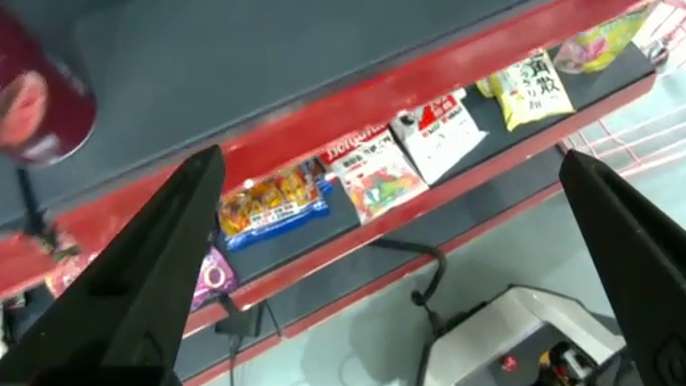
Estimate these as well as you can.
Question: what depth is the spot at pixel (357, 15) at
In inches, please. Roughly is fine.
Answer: 13 in

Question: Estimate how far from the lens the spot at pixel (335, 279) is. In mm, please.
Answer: 1084 mm

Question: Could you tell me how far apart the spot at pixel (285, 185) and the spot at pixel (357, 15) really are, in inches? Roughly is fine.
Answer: 16 in

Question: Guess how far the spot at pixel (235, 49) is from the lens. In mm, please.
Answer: 311 mm

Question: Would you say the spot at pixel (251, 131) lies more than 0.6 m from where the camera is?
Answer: no

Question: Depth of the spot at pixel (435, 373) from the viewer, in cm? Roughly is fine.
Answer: 91 cm

